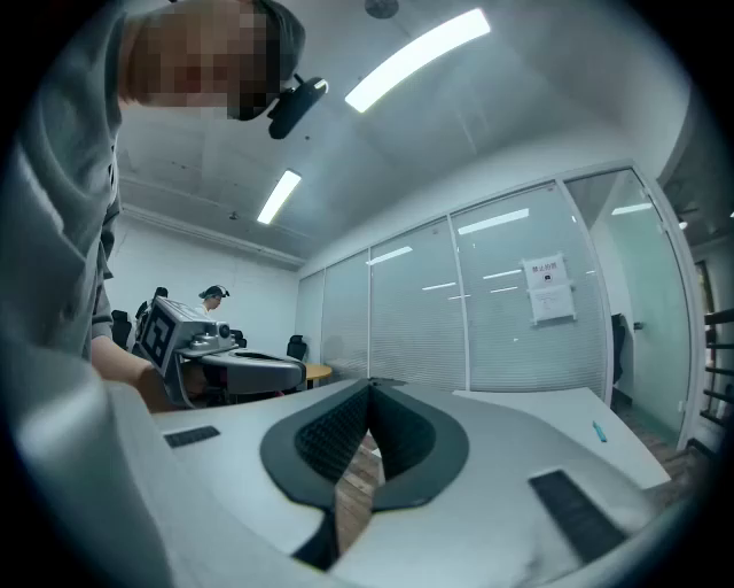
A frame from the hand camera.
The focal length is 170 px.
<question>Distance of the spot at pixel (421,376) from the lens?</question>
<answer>151.5 centimetres</answer>
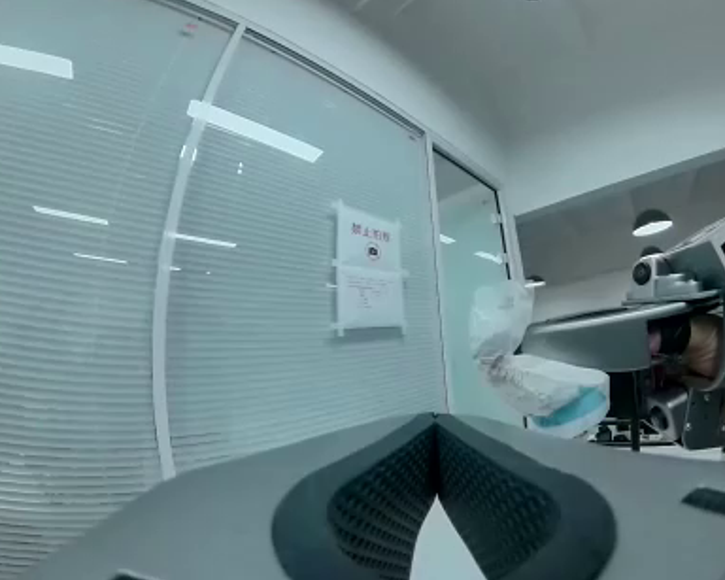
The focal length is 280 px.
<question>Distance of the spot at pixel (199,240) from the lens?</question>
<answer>79.9 centimetres</answer>
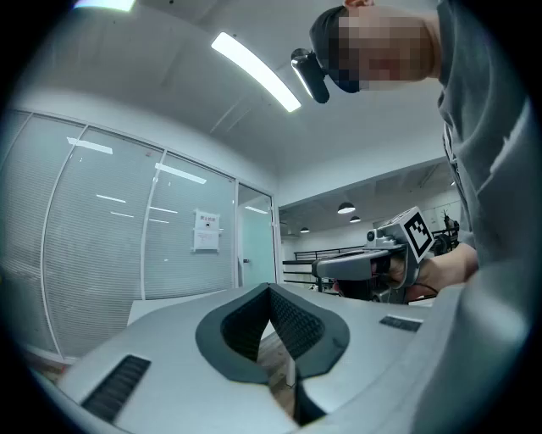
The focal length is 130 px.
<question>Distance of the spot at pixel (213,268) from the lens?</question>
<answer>142.4 centimetres</answer>
